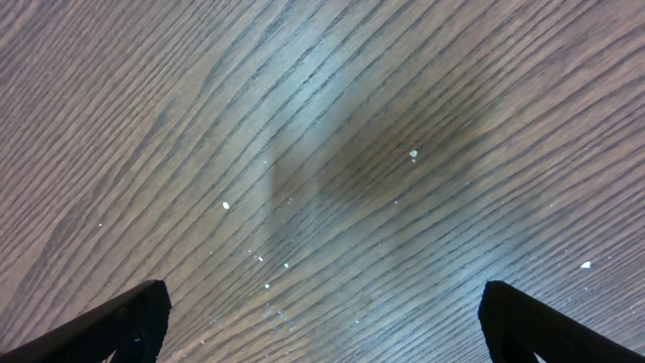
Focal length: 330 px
Please compare the surface at column 133, row 237 and the surface at column 336, row 64 and say which is nearer to the camera. The surface at column 336, row 64
In terms of depth, which comes first from the camera: the surface at column 539, row 148 or the surface at column 334, row 342? The surface at column 539, row 148
How far is it from the surface at column 365, row 65 over to the surface at column 559, row 193? Round it. Approximately 13 cm
camera to the surface at column 365, row 65 distance pls
Round it. Approximately 18 cm
Give me the range from the camera to the surface at column 559, row 193. Round it. Approximately 18 cm
